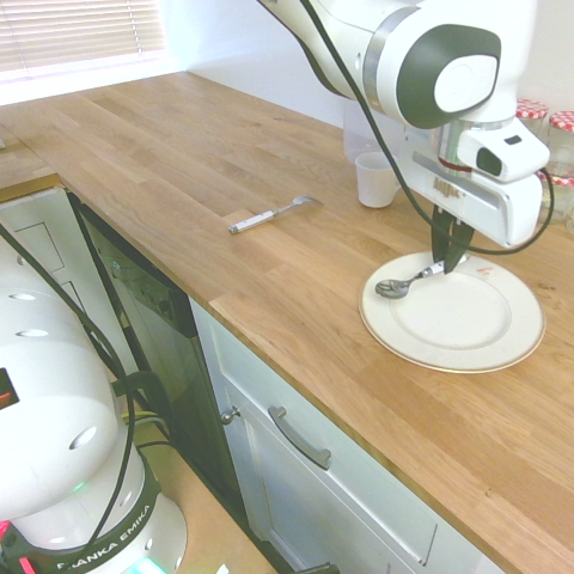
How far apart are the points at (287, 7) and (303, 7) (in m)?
0.015
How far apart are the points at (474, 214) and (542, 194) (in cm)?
7.6
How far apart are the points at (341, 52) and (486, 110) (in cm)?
14.8
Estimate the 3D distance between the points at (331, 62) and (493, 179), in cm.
19.4
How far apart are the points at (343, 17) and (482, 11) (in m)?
0.121
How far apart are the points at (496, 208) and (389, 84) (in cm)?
18.5
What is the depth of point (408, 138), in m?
0.572
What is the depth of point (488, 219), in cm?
51.4
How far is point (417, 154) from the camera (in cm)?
57.3
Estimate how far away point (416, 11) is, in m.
0.377
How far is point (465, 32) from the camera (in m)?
0.370
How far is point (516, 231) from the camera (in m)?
0.486
